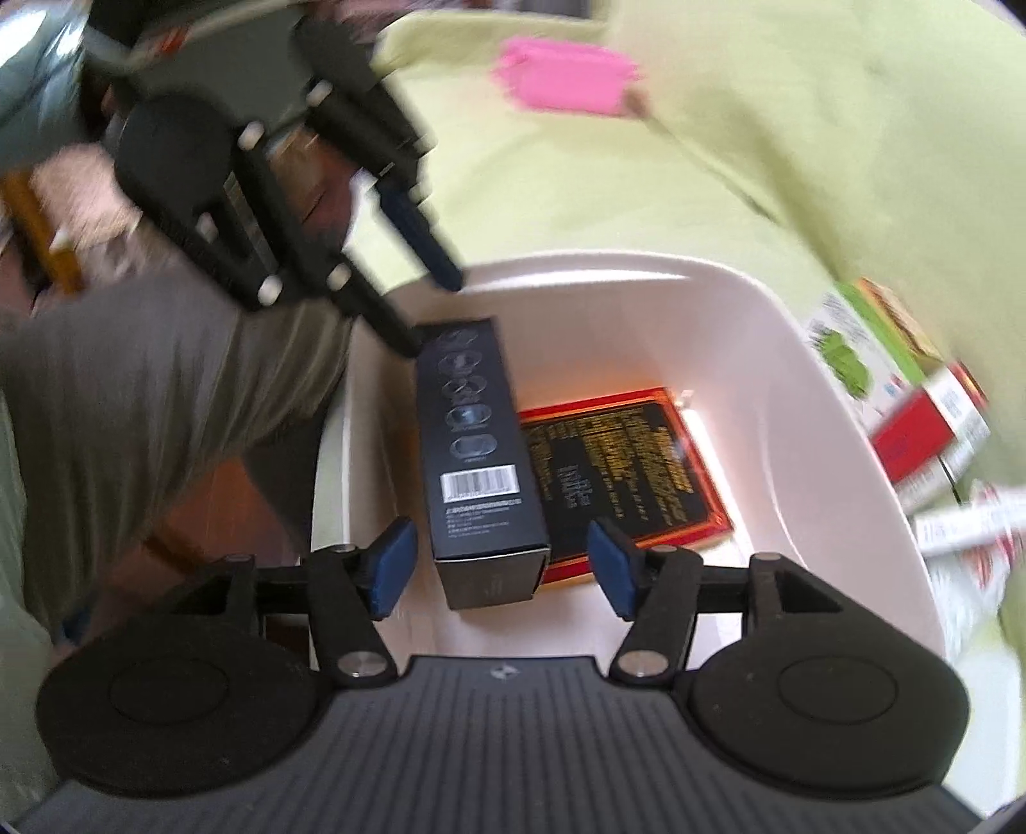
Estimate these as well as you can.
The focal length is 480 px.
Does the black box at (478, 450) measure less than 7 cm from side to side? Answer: Yes
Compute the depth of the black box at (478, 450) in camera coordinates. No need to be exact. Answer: Approx. 20 cm
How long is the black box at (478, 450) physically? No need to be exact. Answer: Approx. 14 cm
